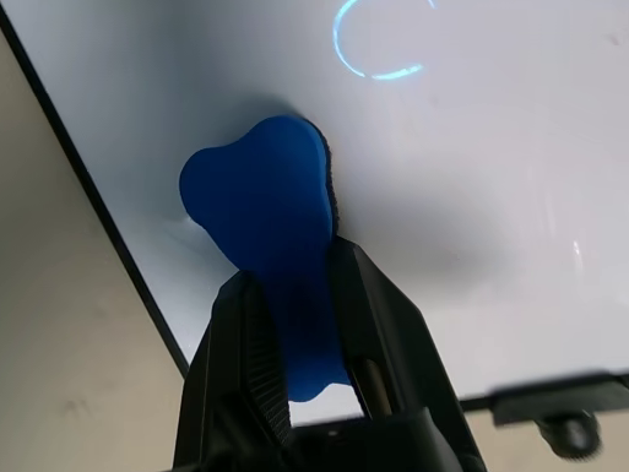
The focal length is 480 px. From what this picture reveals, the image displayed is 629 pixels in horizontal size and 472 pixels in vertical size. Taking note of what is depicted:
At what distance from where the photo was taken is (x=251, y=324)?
0.111 m

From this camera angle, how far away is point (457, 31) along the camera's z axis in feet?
0.393

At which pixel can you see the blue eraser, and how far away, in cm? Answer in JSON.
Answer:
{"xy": [260, 213], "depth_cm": 12.3}

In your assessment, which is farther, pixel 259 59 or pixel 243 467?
pixel 259 59

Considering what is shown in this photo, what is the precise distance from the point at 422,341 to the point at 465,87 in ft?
0.226

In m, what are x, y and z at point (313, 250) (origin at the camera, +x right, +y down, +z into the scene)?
(0.000, 0.004, 0.127)

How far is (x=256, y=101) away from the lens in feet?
0.450

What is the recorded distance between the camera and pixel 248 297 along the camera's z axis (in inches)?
4.59

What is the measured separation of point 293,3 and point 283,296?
0.250ft

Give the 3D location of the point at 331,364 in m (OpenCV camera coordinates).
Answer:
(0.005, 0.037, 0.141)

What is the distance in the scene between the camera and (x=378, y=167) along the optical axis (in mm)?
142

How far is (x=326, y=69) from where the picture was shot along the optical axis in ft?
0.423

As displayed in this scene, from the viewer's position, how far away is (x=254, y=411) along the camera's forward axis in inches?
3.70

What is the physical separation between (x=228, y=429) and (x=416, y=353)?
0.123ft

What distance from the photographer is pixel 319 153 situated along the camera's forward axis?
0.386 feet

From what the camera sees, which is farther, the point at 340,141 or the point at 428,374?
the point at 340,141
